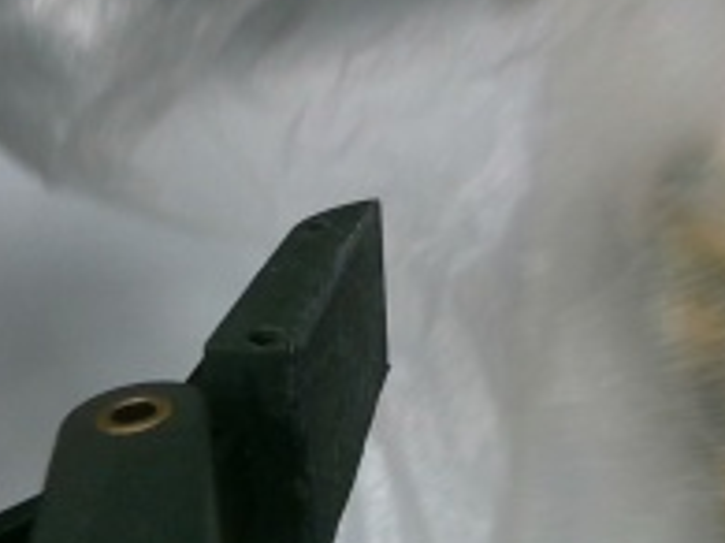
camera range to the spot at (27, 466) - 23.6 cm
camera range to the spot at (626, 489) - 20.0 cm
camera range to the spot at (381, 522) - 20.9 cm
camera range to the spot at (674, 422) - 20.7 cm
